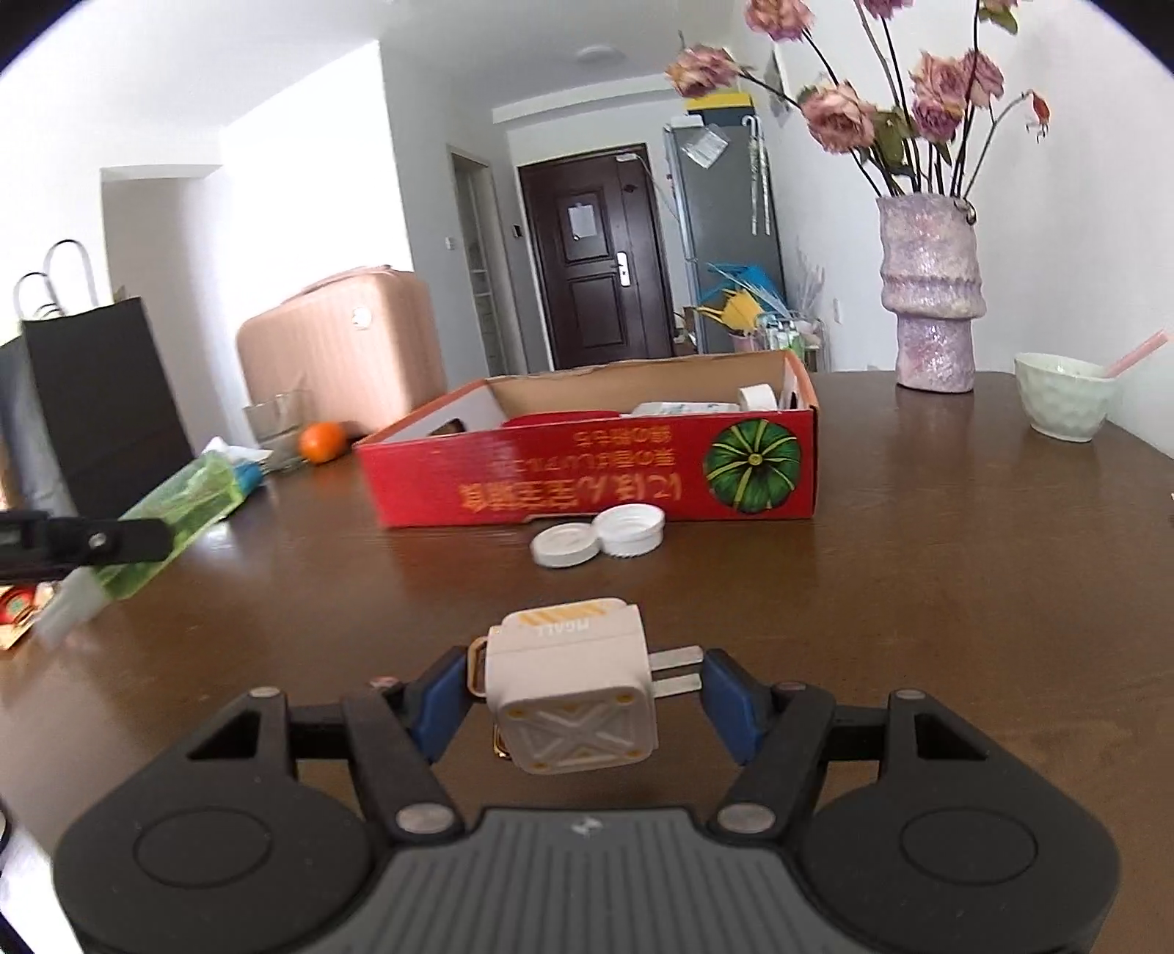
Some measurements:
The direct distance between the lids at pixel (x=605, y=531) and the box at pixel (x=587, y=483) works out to 4.4 cm.
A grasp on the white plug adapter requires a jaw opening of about 3.8 cm.
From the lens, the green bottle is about 18.7 cm away.
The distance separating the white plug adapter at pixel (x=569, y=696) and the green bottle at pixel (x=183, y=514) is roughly 18.9 cm.
